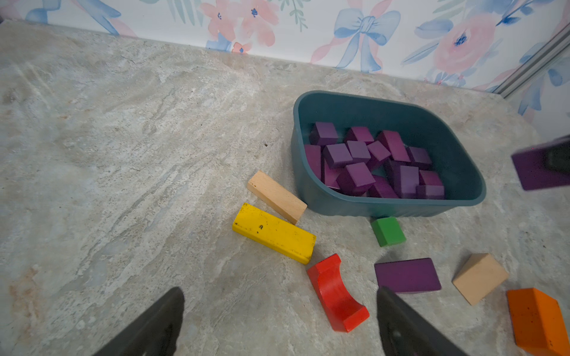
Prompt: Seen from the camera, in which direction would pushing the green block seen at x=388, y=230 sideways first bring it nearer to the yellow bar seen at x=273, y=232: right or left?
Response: left

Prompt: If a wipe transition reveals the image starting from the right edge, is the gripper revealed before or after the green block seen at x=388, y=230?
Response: after

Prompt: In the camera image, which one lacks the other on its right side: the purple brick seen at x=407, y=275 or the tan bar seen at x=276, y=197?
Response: the purple brick

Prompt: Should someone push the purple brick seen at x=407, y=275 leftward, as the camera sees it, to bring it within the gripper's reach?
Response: yes

